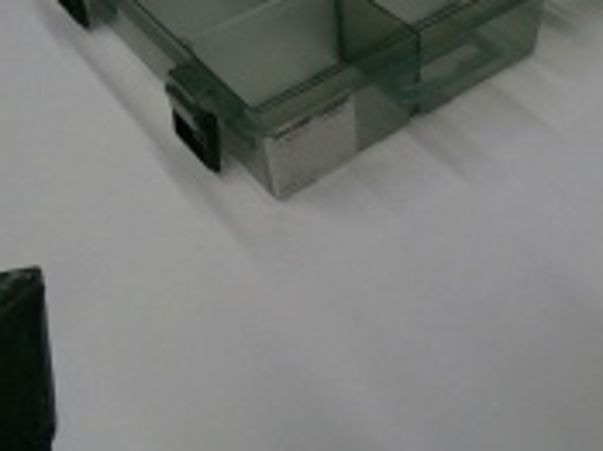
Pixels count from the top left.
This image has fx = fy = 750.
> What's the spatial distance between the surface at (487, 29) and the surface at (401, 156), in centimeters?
~5.5 centimeters
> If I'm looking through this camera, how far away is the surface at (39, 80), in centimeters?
Somewhere near 32.4 centimeters.
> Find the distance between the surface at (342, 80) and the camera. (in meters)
Looks like 0.241 meters.
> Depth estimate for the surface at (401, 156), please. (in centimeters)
I'd estimate 27.0 centimeters.
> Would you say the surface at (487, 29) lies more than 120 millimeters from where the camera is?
Yes
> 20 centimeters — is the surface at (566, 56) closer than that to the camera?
No
